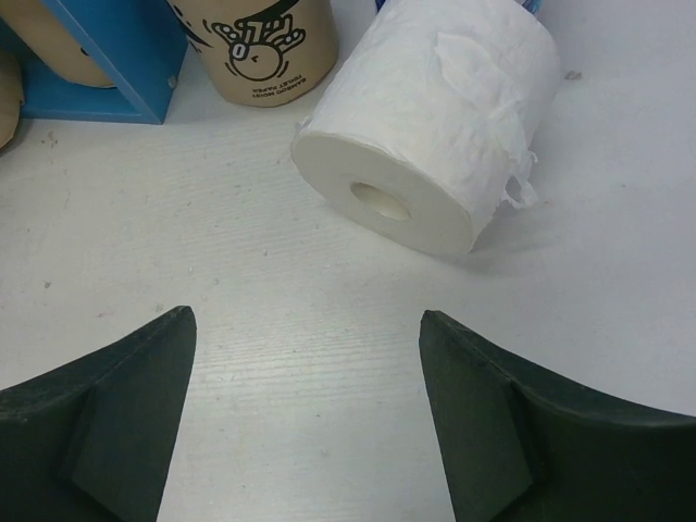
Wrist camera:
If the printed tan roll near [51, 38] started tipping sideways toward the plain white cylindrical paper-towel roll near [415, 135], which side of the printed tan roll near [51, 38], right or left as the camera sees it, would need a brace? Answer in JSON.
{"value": "right"}
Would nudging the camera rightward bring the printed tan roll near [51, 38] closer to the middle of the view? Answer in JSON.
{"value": "no"}
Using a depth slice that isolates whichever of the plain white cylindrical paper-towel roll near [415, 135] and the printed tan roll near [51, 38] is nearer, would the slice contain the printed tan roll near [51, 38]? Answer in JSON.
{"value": "no"}
